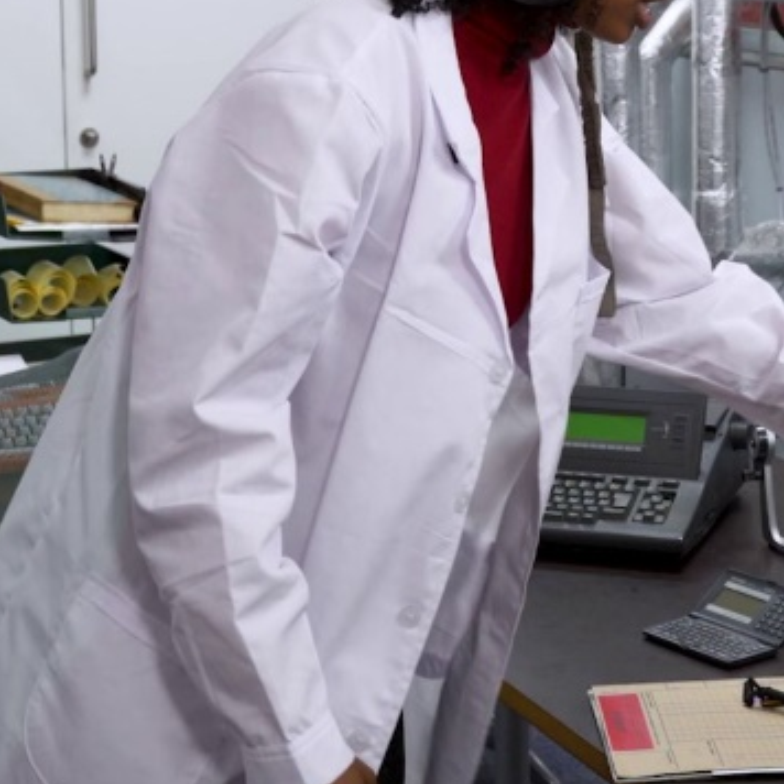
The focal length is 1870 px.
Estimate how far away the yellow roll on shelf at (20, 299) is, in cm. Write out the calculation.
Edges: (11, 270), (24, 321)
Real size ≈ 8.6 cm
Size in the image = √((24 − 11)² + (321 − 270)²) = 53 px
Distance from the camera = focal length × real size ÷ size in the image = 1870 × 8.6 ÷ 53 = 303.4 cm
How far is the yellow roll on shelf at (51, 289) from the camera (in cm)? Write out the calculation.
Edges: (51, 260), (51, 317)
Real size ≈ 9.3 cm
Size in the image = 317 − 260 = 57 px
Distance from the camera = focal length × real size ÷ size in the image = 1870 × 9.3 ÷ 57 = 305.1 cm
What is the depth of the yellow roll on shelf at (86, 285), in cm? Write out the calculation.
Edges: (79, 254), (91, 307)
Real size ≈ 9.1 cm
Size in the image = √((91 − 79)² + (307 − 254)²) = 54 px
Distance from the camera = focal length × real size ÷ size in the image = 1870 × 9.1 ÷ 54 = 315.1 cm
